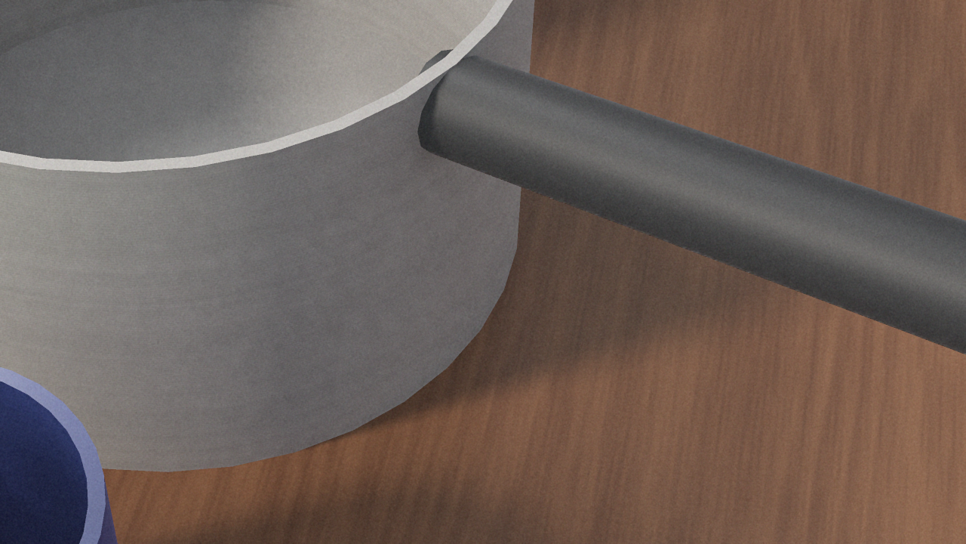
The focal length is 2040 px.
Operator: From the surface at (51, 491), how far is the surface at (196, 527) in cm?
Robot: 6.1cm
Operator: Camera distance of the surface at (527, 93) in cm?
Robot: 39.9cm
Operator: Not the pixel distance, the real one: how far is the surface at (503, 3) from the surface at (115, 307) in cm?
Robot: 10.2cm
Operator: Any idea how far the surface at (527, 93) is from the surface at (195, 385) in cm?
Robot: 9.9cm
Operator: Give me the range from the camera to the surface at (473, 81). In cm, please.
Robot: 40.5cm
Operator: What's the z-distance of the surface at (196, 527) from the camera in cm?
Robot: 44.7cm
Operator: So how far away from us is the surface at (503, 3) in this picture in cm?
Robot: 42.3cm
